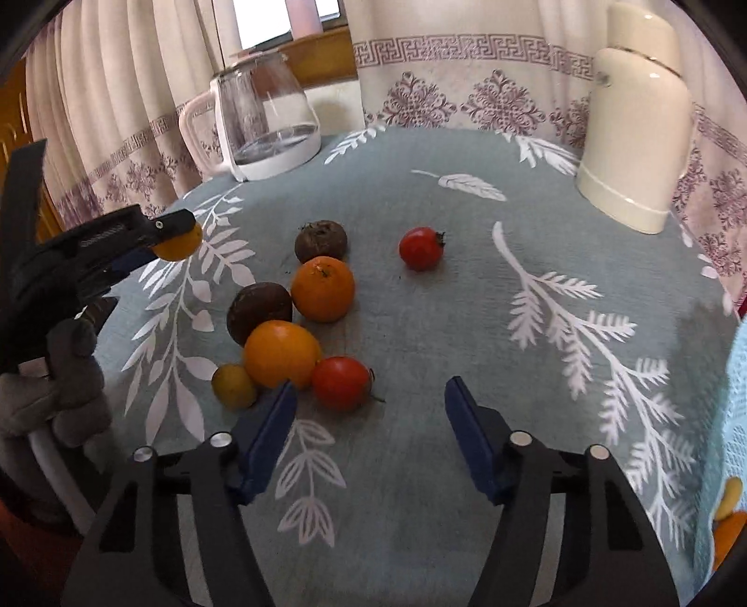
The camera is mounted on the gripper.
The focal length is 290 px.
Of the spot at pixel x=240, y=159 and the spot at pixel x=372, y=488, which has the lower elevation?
The spot at pixel x=372, y=488
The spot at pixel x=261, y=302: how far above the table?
About 3.0 centimetres
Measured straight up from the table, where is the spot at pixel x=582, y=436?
About 0.0 centimetres
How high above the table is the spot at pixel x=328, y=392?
About 1.6 centimetres
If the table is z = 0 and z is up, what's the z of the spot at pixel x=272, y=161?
About 1.7 centimetres
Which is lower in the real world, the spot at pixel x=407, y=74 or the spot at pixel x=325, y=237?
The spot at pixel x=325, y=237
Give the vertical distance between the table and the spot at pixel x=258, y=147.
About 4.3 centimetres
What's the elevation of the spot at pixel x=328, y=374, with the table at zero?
About 1.9 centimetres
